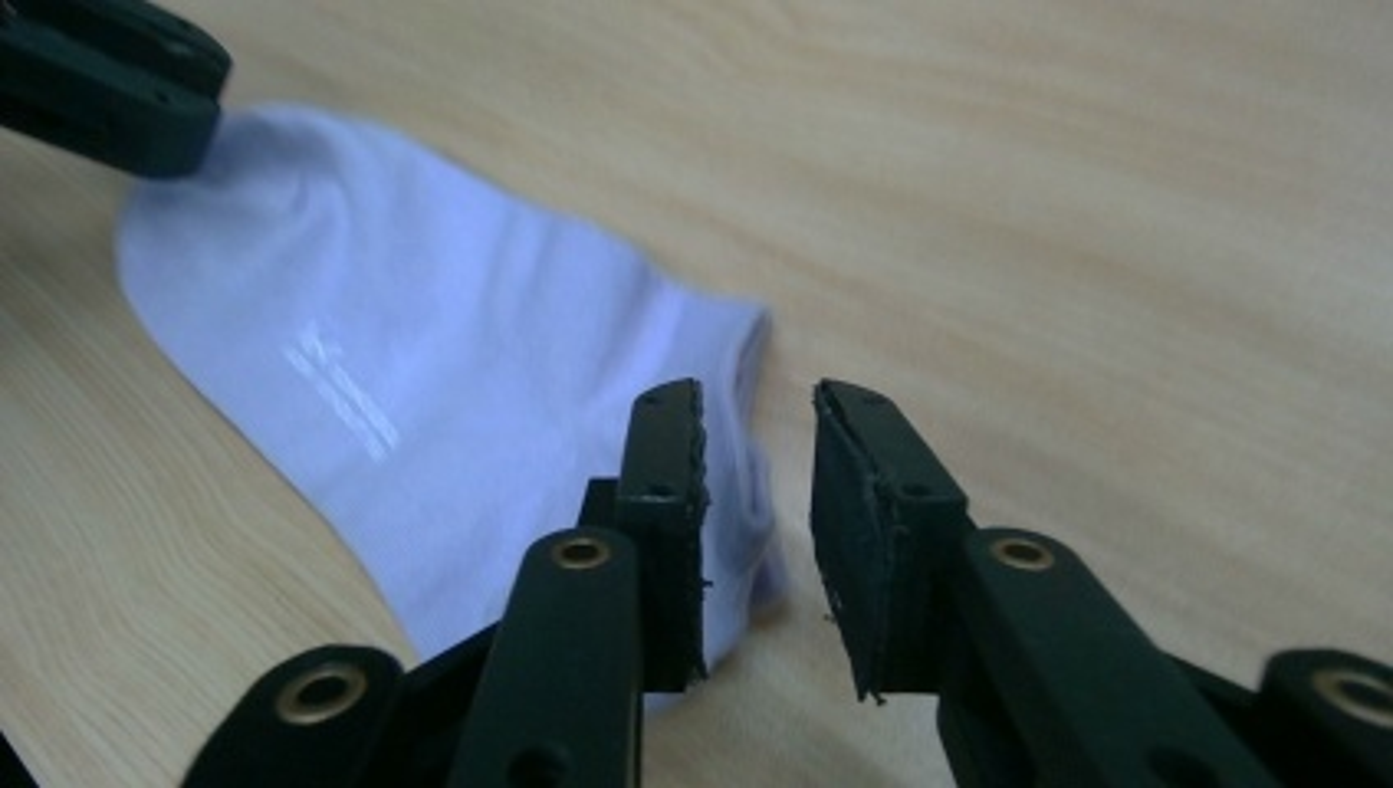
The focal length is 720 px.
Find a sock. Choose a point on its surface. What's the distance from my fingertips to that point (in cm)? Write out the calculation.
Where the fingertips would meet: pixel (751, 435), depth ≈ 11.2 cm
Sock: pixel (422, 333), depth ≈ 16.9 cm
Ahead = object depth − fingertip depth = 16.9 − 11.2 = 5.7 cm
Right of the fingertips ≈ -7.4 cm
Down from the fingertips ≈ -2.1 cm
Straight-line distance = √(ahead² + right² + down²) = √(5.7² + (-7.4)² + (-2.1)²) = 9.6 cm
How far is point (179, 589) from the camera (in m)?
0.15
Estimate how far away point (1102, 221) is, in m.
0.17
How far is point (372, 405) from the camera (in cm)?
16.4
